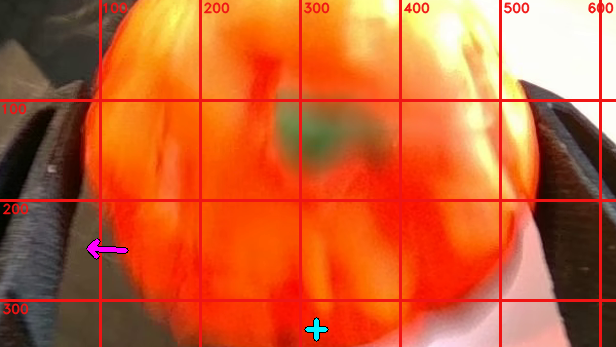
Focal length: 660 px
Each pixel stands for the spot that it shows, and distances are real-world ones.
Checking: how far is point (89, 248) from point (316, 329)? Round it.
about 9 cm
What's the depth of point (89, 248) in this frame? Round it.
about 17 cm
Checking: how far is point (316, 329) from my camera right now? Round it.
about 9 cm
